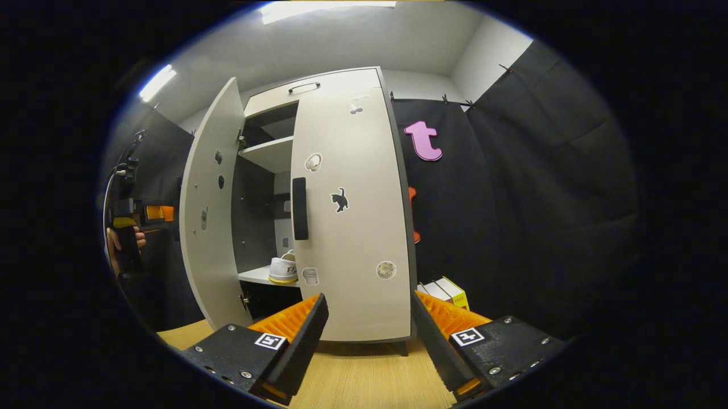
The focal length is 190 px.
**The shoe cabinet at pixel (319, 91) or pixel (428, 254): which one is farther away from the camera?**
pixel (428, 254)

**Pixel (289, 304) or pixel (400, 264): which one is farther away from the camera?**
pixel (289, 304)

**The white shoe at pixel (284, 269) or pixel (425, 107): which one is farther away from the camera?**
pixel (425, 107)

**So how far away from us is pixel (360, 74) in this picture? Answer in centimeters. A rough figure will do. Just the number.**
46

